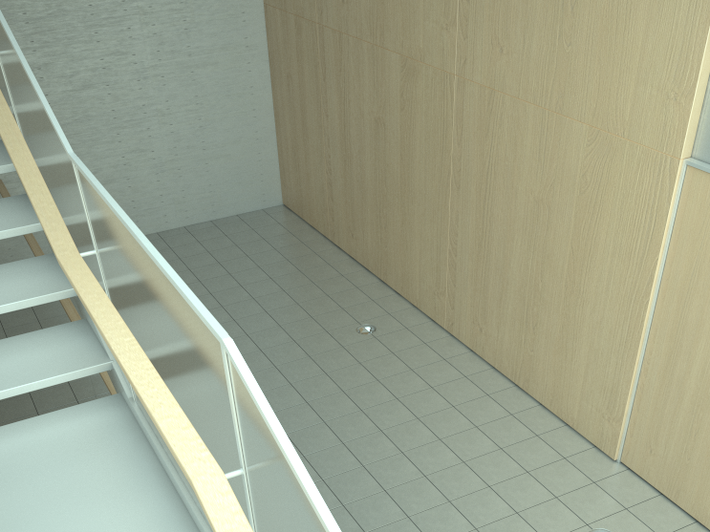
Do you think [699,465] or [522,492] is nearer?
[699,465]

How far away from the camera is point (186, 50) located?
9405 millimetres

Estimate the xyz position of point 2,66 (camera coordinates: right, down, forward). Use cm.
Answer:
(-163, -87, 426)

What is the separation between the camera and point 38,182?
3.42 metres

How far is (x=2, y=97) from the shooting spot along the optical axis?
12.6 feet

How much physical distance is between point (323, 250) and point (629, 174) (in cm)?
447

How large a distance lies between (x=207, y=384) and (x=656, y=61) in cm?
363

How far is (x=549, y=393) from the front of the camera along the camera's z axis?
6.19 meters

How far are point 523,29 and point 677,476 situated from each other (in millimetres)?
2996

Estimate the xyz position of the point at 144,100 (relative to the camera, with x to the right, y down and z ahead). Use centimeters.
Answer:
(-216, -160, 935)

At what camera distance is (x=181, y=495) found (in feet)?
9.81

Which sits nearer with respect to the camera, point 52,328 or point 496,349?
point 52,328

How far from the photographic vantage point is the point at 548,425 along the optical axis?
6069 mm

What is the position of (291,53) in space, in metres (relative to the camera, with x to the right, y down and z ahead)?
(-0.63, -2.01, 9.25)

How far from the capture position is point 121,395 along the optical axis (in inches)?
146

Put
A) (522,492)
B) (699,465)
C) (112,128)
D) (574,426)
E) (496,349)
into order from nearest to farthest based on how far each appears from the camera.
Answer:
(699,465) → (522,492) → (574,426) → (496,349) → (112,128)

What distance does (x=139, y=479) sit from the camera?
10.3ft

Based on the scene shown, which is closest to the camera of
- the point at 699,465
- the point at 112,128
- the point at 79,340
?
the point at 79,340

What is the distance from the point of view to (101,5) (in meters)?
8.91

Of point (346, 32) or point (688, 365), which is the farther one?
point (346, 32)

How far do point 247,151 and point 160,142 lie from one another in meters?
1.01

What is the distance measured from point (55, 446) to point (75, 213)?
3.08 feet

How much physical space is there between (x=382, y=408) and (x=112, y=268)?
144 inches
